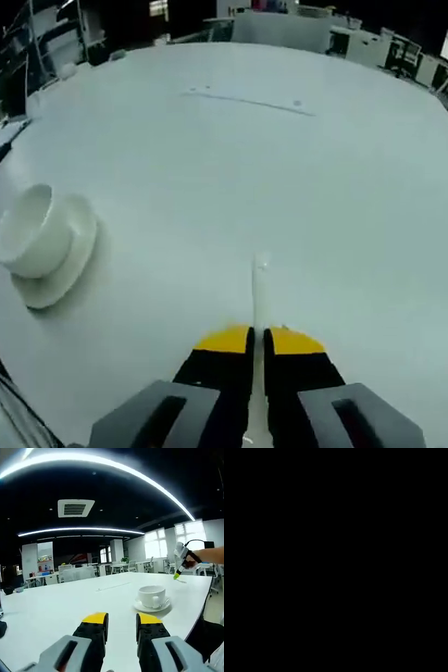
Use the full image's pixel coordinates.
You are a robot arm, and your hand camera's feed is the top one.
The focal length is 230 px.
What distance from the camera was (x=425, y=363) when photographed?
11.9 centimetres

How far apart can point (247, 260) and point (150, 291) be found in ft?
0.309

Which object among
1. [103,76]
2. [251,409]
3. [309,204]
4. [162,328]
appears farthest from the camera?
[103,76]

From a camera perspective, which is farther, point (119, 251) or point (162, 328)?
point (119, 251)

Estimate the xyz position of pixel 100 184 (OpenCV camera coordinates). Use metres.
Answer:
(-0.176, -0.054, 0.287)

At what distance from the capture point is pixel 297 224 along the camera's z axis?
0.735 ft

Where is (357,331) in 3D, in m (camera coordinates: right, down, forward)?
(0.109, 0.093, 0.156)

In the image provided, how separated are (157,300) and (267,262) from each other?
105mm

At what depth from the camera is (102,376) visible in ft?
0.495

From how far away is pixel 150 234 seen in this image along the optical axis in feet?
0.764

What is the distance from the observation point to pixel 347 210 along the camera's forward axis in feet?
0.749

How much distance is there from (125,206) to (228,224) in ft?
0.417

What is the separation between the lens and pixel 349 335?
155mm

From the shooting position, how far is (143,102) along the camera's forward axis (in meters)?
0.431

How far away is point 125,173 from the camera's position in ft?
0.962

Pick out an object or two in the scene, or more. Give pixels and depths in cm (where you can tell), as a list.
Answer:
- thin white spoon (258, 283): 19.2 cm
- thin strip (248, 101): 38.8 cm
- cup (25, 228)
- table (340, 196): 24.0 cm

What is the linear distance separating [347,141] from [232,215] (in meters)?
0.225

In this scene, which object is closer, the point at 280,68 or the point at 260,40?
the point at 280,68
